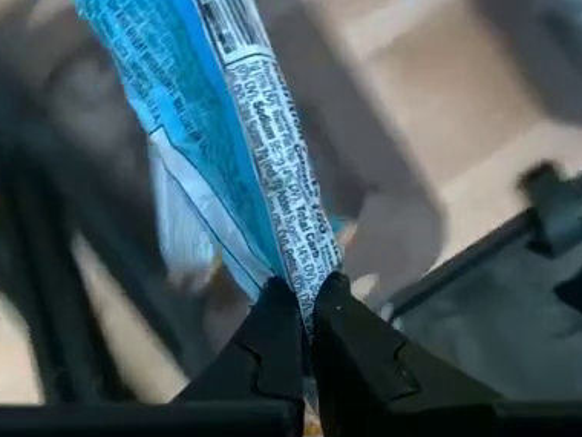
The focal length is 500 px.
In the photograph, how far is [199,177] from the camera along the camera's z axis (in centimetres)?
10.9

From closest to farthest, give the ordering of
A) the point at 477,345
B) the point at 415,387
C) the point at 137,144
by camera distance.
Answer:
the point at 415,387 < the point at 137,144 < the point at 477,345

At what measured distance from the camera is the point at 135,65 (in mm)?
105

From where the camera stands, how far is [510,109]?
0.338 meters

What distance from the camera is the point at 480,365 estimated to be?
14.77 inches

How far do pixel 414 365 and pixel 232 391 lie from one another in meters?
0.025

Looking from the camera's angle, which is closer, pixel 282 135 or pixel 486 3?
pixel 282 135

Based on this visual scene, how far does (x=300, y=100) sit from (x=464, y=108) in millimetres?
109

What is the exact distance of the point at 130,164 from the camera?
0.297 meters

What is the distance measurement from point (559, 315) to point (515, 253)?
0.065 meters

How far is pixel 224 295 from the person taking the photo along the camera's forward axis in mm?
325

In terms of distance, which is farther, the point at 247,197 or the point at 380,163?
the point at 380,163

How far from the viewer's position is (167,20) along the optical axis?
0.097 metres

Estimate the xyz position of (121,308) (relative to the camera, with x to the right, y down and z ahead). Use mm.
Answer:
(-110, 59, 316)

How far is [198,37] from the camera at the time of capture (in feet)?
0.310

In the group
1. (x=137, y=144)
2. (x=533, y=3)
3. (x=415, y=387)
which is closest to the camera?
(x=415, y=387)

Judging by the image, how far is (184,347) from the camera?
32.9cm

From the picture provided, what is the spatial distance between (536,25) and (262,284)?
0.311 meters

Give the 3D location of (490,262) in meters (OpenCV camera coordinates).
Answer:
(0.138, 0.031, 0.358)

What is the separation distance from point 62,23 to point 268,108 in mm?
238

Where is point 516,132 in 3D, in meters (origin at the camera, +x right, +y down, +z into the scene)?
(0.150, -0.058, 0.342)

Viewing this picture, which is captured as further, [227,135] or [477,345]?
[477,345]

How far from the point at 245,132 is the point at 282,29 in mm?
227
